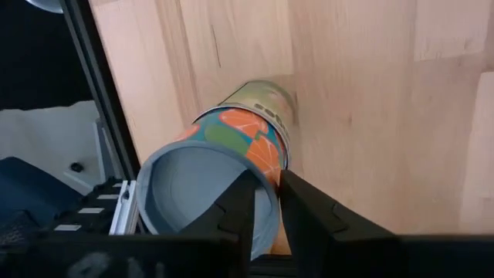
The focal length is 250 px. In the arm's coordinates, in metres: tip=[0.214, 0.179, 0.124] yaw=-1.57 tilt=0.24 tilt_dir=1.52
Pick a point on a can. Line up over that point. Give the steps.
Can: pixel (223, 166)
Going straight down, the gripper lands at: (270, 181)
Error right in the picture ≈ -0.019 m
Error up in the picture ≈ 0.008 m
Picture right, in the arm's axes = (cos(yaw), sin(yaw)) = (cos(-1.57), sin(-1.57)) = (0.001, -1.000)
Picture up, in the arm's axes = (-sin(yaw), cos(yaw)) = (1.000, 0.001)
Move = error right × picture right + error up × picture up = -0.019 × (0.001, -1.000) + 0.008 × (1.000, 0.001) = (0.008, 0.019) m
New position = tip + move = (0.214, 0.179) + (0.008, 0.019) = (0.222, 0.198) m
Length of the move = √(0.008² + 0.019²) = 0.021 m
Lined up already (within 0.02 m)? 0.021 ≥ 0.02, so no
